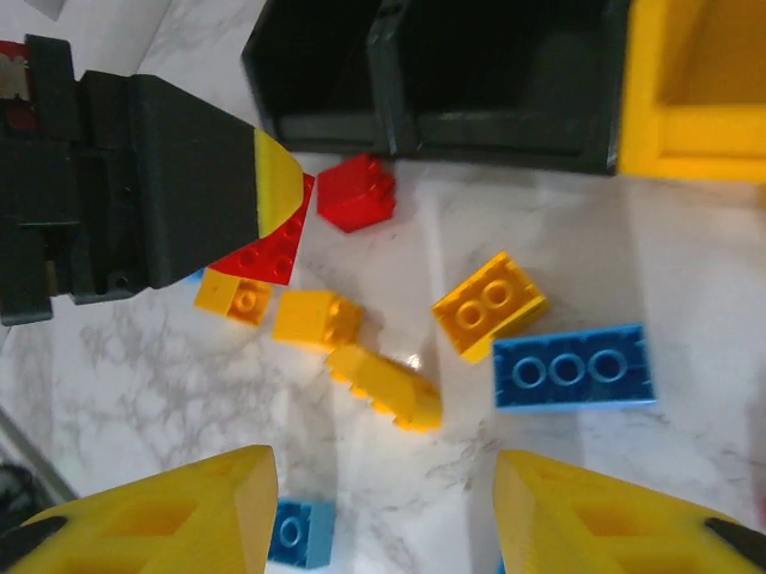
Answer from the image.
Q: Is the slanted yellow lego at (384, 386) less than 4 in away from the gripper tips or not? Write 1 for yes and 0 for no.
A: 0
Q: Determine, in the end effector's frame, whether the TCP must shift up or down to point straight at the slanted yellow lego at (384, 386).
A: down
